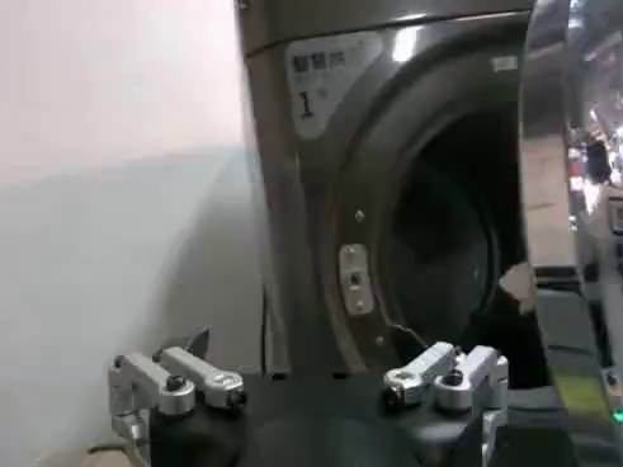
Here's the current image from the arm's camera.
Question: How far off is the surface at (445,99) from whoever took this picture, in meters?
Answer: 0.630

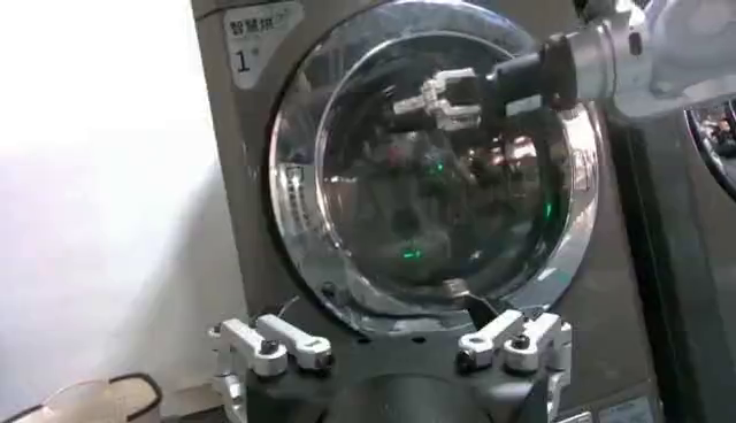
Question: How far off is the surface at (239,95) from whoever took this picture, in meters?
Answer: 0.650

